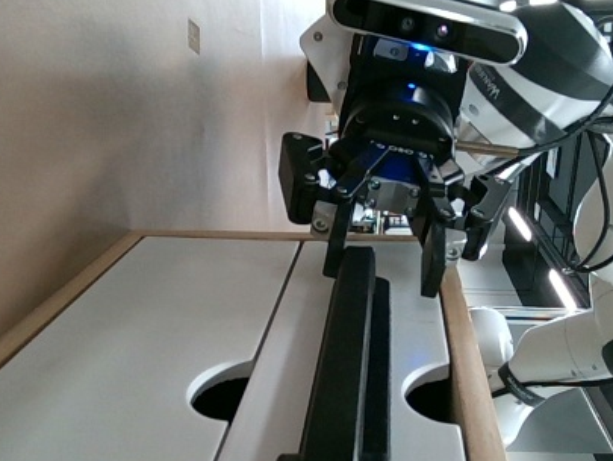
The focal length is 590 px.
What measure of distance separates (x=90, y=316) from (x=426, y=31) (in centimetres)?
22.6

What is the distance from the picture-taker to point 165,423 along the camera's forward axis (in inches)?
8.39

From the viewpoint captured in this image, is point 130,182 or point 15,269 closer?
point 15,269

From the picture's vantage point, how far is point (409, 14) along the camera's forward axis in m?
0.316

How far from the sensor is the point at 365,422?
18.2 centimetres

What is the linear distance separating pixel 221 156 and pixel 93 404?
0.397 meters

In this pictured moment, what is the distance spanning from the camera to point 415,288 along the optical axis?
11.89 inches

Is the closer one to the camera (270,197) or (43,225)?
(43,225)

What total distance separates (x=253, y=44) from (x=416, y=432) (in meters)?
0.611

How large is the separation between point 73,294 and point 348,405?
19.4cm

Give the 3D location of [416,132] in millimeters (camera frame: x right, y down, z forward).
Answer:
(64, -56, 337)

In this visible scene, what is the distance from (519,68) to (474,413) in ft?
1.027

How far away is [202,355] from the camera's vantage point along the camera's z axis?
0.254 meters

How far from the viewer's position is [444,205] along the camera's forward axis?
31.8 cm

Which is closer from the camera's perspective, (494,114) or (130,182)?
(130,182)

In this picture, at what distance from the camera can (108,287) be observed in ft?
1.049

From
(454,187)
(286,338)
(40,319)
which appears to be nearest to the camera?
(286,338)

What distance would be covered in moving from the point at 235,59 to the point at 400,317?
0.447m

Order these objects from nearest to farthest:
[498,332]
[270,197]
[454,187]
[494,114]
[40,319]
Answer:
[40,319] < [454,187] < [494,114] < [270,197] < [498,332]

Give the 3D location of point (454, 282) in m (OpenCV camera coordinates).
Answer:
(0.079, 0.028, 0.305)

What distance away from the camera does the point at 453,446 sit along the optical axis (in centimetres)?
18.7

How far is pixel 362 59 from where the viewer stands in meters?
0.350

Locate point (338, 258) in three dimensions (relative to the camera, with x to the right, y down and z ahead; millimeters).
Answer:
(17, 14, 301)
